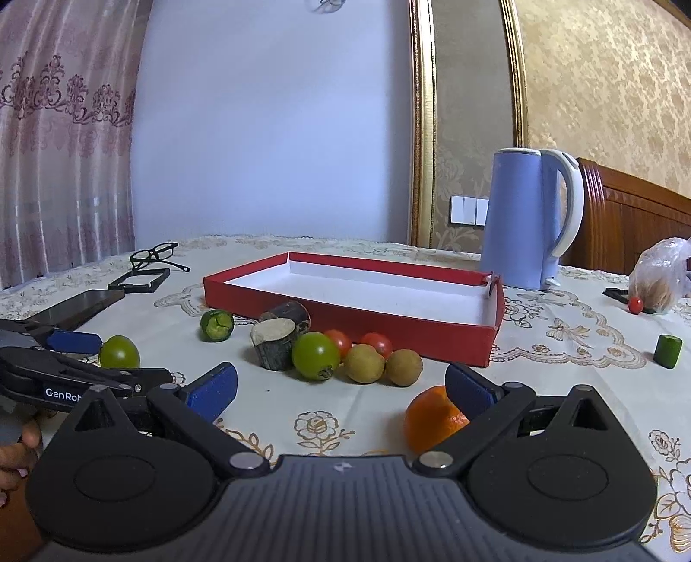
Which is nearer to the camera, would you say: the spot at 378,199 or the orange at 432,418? the orange at 432,418
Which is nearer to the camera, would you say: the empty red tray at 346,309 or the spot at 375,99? the empty red tray at 346,309
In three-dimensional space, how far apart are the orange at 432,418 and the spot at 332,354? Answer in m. ~0.090 metres
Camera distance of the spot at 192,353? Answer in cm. ~25.3 centimetres
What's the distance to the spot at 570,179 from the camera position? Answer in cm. ~36.7 centimetres
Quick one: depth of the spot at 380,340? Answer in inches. ~9.6 inches
